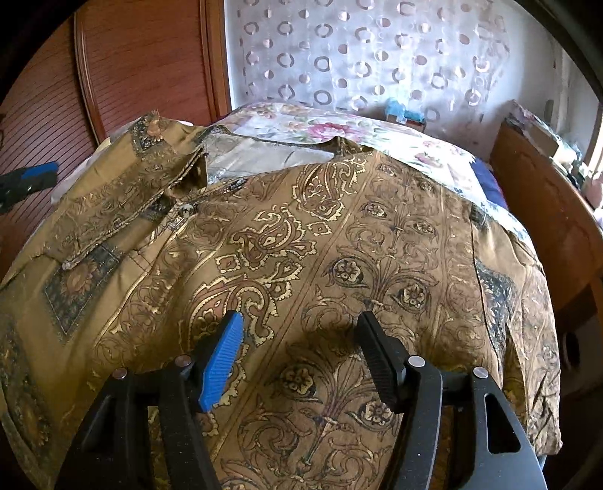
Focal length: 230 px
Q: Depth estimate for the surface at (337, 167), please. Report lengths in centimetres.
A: 21.2 centimetres.
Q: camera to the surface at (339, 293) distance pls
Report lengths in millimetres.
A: Estimated at 134 millimetres.
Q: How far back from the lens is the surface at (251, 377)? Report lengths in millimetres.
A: I'd estimate 104 millimetres.
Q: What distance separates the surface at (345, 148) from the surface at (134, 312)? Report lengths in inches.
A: I get 9.6 inches.
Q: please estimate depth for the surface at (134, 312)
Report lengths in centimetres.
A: The camera is 12.3 centimetres from the surface at (134, 312).
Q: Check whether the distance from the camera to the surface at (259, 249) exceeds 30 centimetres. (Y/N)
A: N
